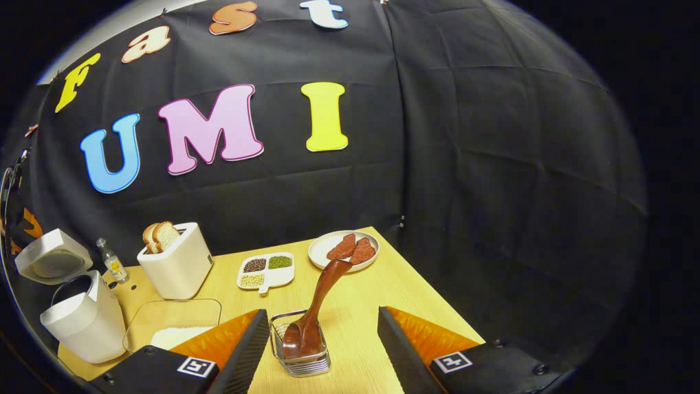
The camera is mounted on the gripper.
How much distance separates the camera from the wooden spoon near 322,292 (inches)? Close to 10.9 inches.
Which object has the greater depth, the spot at 296,110 or the spot at 436,163? I'd go with the spot at 436,163.
How far away does the spot at 241,62 sit from the point where this was shot (inches)? The camera is 23.0 inches from the spot at 241,62.
distance from camera to the spot at 302,228 (inches)? Its depth is about 32.5 inches.
Is the spot at 344,282 nearer the camera than the spot at 313,322, or is it the reverse? The spot at 313,322, by the look of it.
Find the distance between the wooden spoon near 322,292 and the spot at 344,282. (in inches) It comes to 8.4 inches.
distance from camera to the spot at 191,140 (inches)? I'd say 22.8 inches.
